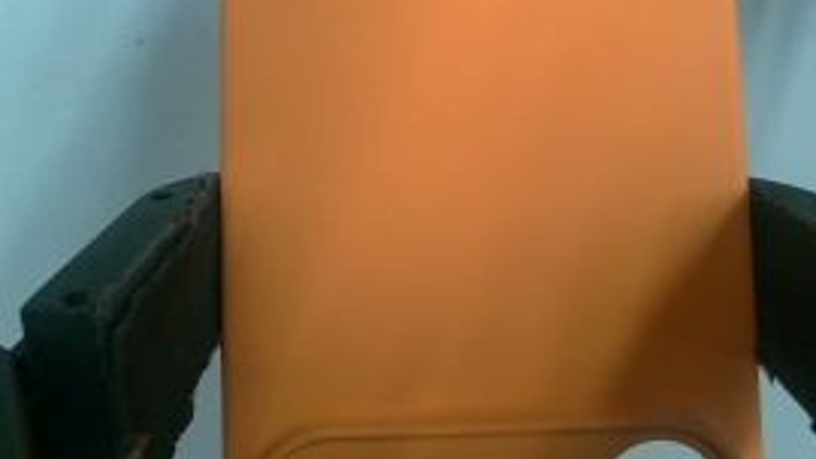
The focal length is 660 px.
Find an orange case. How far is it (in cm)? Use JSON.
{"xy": [488, 288], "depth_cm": 8.2}
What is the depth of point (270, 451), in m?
0.08
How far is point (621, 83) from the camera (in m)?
0.09
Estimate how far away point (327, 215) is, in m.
0.08
